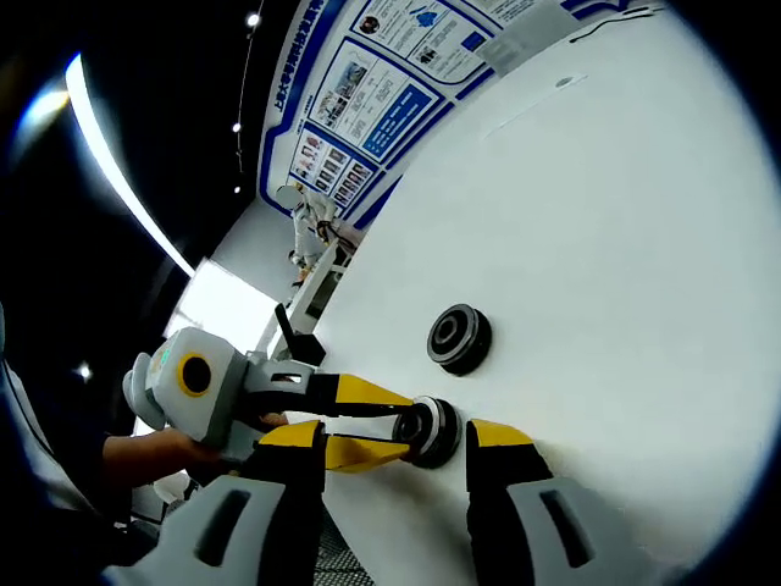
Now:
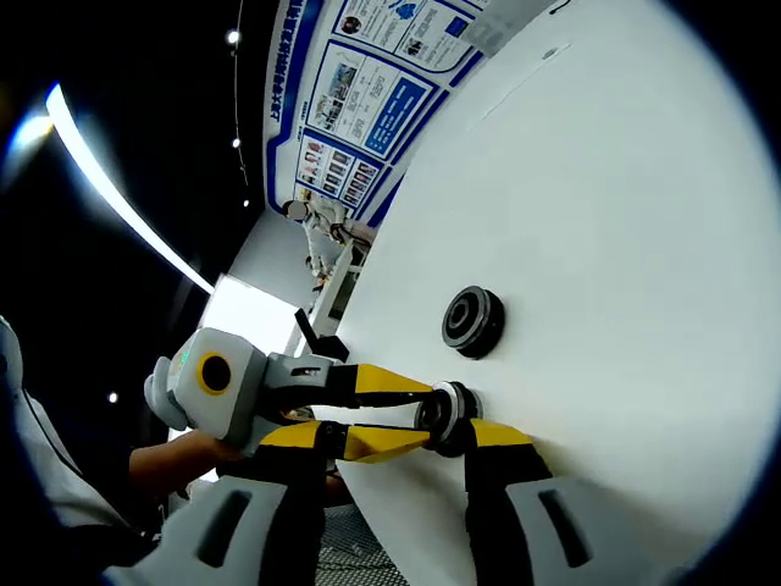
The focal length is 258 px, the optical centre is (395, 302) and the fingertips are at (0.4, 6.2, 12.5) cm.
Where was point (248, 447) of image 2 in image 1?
[226, 450]
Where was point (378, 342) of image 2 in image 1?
[359, 349]
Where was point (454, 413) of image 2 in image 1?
[434, 428]
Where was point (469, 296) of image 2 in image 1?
[457, 313]
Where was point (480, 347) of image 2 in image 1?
[465, 364]
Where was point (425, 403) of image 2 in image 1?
[404, 416]
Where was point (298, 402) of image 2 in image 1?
[276, 407]
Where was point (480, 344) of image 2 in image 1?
[465, 362]
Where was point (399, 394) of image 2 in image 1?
[380, 406]
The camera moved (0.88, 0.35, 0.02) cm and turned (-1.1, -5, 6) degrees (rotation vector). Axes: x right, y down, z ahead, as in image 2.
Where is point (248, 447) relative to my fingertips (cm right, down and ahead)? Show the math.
Match in image 1: (226, 450)
Lens distortion: too large to triangulate
Depth by eye ≈ 13.3 cm
Right of the camera ≈ -9.9 cm
Down from the camera ≈ 9.8 cm
From the fingertips = (right, down, depth) − fingertips = (-9.9, 9.8, 13.3) − (0.4, 6.2, 12.5) = (-10.3, 3.6, 0.8) cm
If I closed now, would that point be between the fingertips? no
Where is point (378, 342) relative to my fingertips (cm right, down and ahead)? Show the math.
Match in image 1: (359, 349)
Lens distortion: small
Without the rotation = (359, 349) rotated by (1.1, 5, -6) degrees = (387, 346)
Shift in x = 387 − 378 = 9 px, too small to triangulate
Depth by eye ≈ 33.5 cm
Right of the camera = (x − centre x) × depth / focal length = (378 − 395) × 33.5 / 258 = -2.2 cm
Down from the camera = (y − centre y) × depth / focal length = (342 − 302) × 33.5 / 258 = 5.2 cm
From the fingertips = (right, down, depth) − fingertips = (-2.2, 5.2, 33.5) − (0.4, 6.2, 12.5) = (-2.6, -1.0, 21.0) cm
If I closed now, would that point be between the fingertips? no
